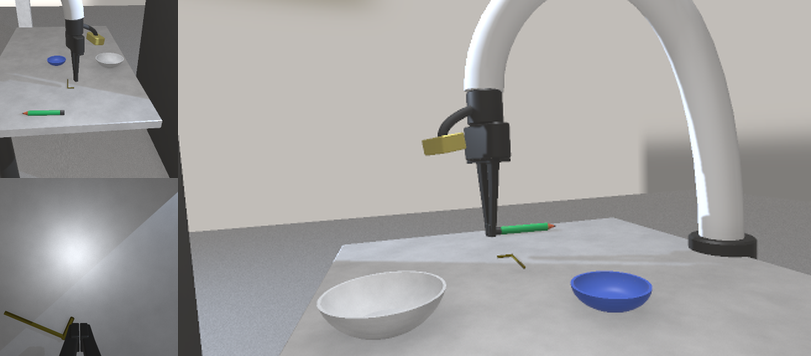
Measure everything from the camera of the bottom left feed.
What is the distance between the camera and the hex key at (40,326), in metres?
0.167m
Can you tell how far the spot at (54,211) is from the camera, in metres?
0.155m
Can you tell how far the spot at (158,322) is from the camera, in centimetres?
17.4cm
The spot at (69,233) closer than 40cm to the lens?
Yes
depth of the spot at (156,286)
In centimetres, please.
16.9cm
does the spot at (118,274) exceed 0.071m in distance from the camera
Yes
